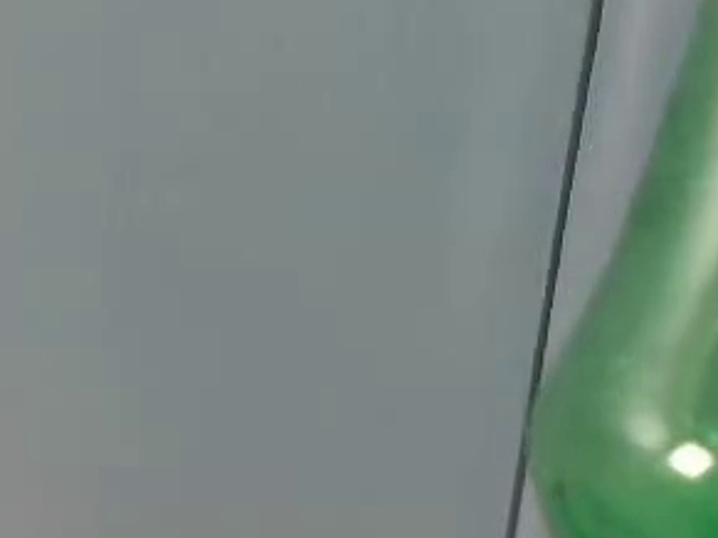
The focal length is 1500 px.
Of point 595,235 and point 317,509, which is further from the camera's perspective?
point 317,509

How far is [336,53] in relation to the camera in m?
0.487

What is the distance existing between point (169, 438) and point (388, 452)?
0.084m

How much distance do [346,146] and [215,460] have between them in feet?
0.402

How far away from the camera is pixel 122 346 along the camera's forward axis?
53.3 cm

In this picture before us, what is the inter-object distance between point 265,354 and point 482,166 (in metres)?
0.100

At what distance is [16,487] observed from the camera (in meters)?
0.561

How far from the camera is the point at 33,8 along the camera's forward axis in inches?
20.55

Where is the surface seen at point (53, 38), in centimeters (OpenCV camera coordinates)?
(-10.4, -7.8, 52.1)

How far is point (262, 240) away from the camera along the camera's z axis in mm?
507

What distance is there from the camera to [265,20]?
1.620ft

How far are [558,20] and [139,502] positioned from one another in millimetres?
226

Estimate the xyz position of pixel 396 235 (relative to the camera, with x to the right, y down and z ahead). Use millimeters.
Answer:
(12, -11, 490)

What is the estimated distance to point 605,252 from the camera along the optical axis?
0.463m

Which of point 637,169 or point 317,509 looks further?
point 317,509

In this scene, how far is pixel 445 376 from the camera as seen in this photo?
49.3cm

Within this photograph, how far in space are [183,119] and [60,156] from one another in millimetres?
50

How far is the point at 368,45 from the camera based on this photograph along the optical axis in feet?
1.585

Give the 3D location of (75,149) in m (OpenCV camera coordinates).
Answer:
(-0.098, -0.041, 0.525)

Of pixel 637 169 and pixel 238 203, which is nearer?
pixel 637 169

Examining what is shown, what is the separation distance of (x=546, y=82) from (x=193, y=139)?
120mm
